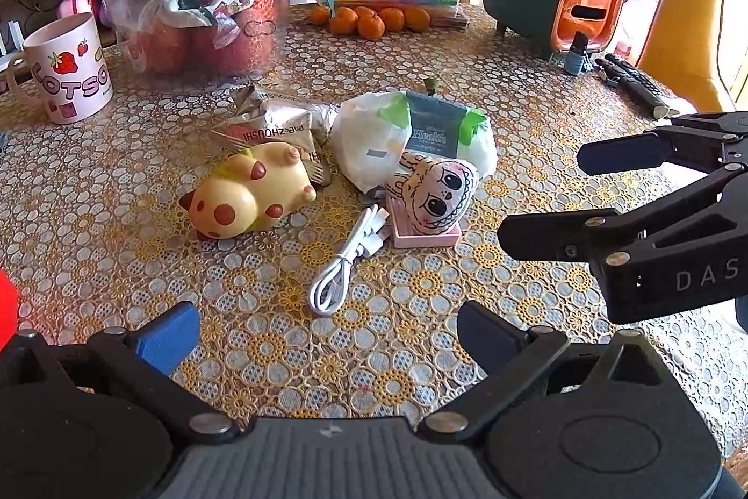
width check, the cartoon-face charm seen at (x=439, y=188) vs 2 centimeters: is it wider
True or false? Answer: True
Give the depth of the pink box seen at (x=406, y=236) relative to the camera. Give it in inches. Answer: Around 9.3 inches
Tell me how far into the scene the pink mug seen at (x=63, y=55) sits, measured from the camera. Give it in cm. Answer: Around 29.3 centimeters
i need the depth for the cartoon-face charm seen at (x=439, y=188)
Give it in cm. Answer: Around 23.4 centimeters
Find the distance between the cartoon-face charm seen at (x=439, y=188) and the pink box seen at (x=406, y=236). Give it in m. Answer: Around 0.035 meters
